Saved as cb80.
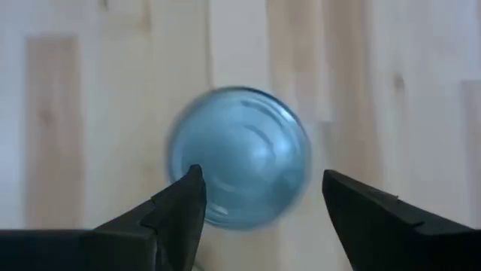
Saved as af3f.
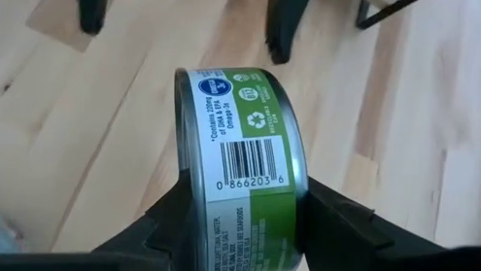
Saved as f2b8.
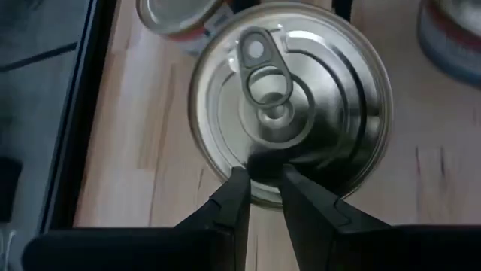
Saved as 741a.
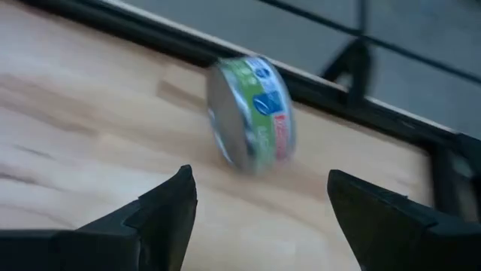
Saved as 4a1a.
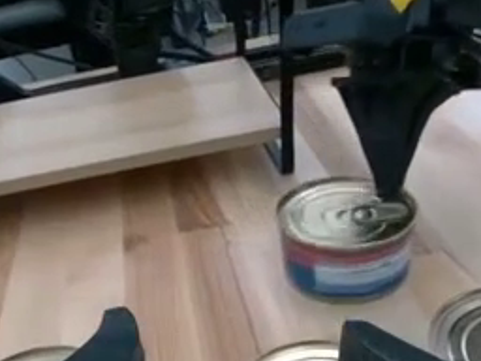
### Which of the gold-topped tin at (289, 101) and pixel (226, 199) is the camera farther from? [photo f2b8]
gold-topped tin at (289, 101)

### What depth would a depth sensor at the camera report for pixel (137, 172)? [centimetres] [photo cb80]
17.0

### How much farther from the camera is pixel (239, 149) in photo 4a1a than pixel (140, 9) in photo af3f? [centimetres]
31.8

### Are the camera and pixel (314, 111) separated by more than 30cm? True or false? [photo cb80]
False

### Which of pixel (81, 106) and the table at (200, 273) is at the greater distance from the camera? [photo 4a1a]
pixel (81, 106)

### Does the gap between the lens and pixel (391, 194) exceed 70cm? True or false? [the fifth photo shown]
False

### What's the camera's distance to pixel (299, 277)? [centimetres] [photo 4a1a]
38.7

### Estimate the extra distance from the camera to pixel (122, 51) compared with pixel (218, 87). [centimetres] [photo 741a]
5.8

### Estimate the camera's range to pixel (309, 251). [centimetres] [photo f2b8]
7.2

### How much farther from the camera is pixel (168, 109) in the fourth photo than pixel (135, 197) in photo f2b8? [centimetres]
5.4

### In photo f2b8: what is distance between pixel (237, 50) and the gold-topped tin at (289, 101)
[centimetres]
3.5

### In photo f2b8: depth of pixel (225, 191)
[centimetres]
7.9

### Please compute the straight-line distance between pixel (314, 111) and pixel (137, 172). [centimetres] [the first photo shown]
13.6

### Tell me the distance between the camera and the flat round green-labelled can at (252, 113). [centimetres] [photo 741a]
14.6

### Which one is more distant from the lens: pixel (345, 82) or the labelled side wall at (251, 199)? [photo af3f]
pixel (345, 82)

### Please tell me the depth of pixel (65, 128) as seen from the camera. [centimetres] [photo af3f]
22.5

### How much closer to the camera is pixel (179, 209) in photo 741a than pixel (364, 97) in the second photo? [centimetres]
26.6

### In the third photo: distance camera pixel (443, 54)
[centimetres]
10.3

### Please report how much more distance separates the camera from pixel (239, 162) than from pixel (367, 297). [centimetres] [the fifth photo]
18.3

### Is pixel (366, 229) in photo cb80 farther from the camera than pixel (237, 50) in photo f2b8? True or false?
False

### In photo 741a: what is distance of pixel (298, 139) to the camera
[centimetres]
23.9

